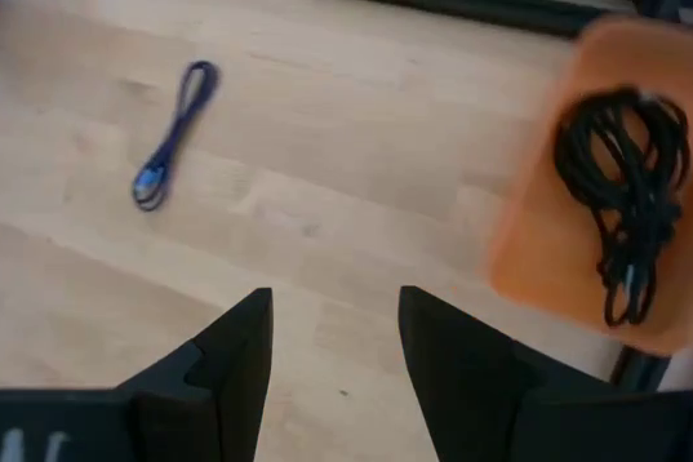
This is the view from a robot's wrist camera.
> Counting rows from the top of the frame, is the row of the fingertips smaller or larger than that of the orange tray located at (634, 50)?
The row number is larger for the fingertips.
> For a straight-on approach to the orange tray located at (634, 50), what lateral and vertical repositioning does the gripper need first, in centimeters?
Translate 22.0 cm right and 7.2 cm up.
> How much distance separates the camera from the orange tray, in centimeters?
The depth is 28.0 cm.
